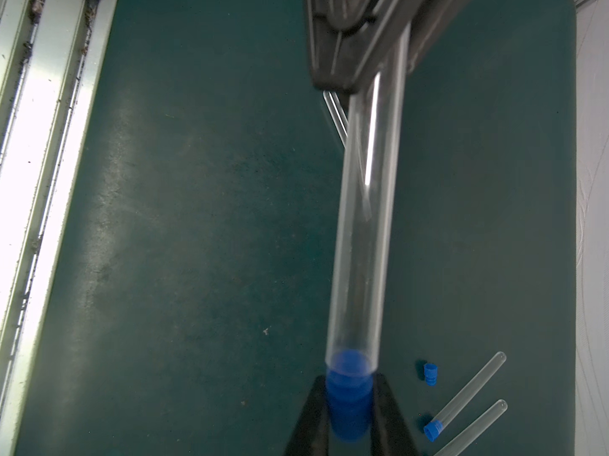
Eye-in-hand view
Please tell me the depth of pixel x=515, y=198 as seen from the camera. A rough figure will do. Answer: About 42 centimetres.
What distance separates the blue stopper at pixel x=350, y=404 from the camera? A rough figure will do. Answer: About 8 centimetres.
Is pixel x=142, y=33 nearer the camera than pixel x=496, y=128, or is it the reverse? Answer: Pixel x=142, y=33.
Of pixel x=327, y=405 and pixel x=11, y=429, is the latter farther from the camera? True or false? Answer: True.
